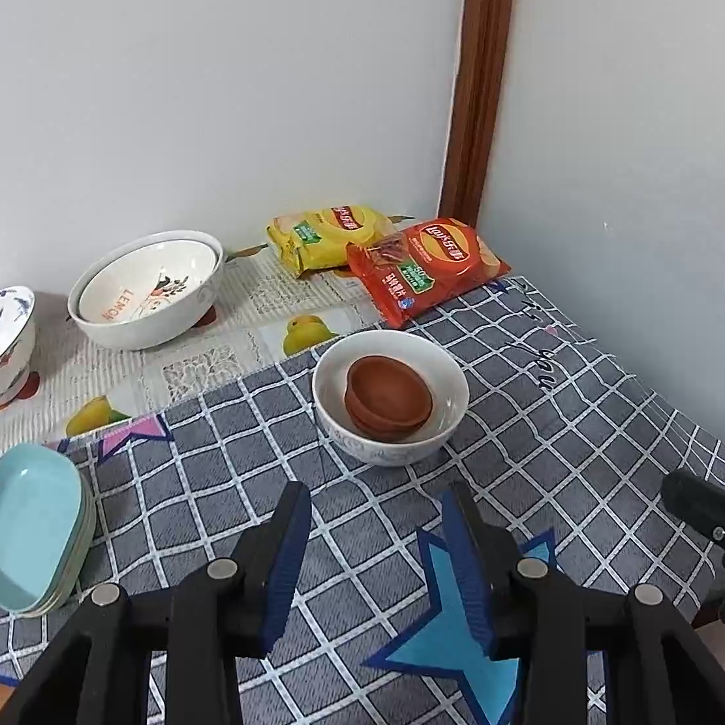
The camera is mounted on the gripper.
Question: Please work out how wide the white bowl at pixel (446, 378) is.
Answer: 12.3 centimeters

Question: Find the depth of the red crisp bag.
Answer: 45.1 centimeters

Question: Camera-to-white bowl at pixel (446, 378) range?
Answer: 33.8 centimeters

